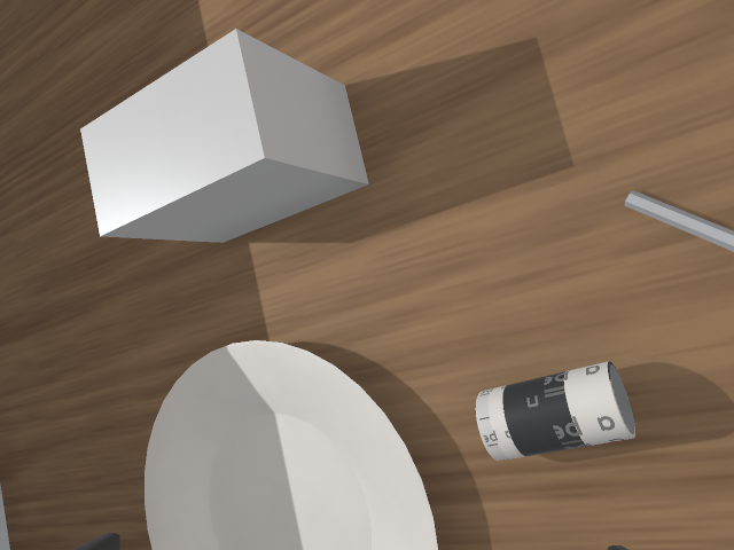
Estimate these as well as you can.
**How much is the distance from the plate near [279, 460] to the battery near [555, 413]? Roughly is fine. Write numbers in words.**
one hundred eighty-three millimetres

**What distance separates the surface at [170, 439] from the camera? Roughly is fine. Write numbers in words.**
three hundred eighty-five millimetres

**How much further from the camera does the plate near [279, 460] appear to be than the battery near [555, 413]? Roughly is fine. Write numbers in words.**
one hundred eleven millimetres

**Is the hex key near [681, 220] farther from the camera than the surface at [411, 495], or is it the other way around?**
the surface at [411, 495]

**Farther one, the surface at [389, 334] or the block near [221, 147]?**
the surface at [389, 334]

